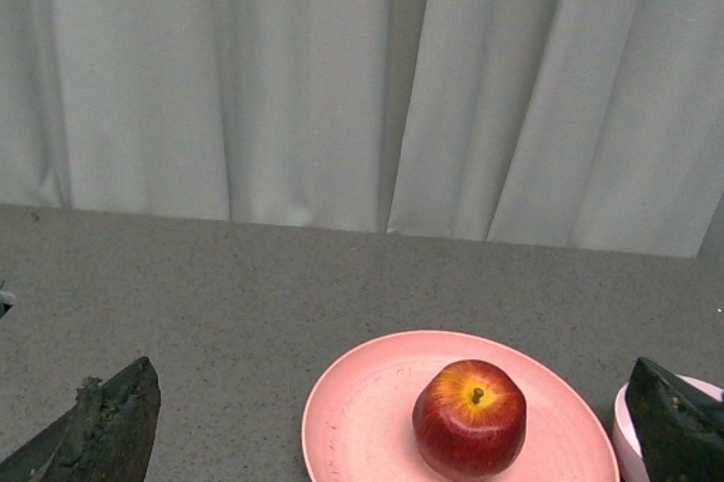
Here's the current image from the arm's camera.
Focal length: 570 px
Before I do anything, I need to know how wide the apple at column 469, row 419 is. 7.4 cm
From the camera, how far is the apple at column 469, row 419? 37.0 cm
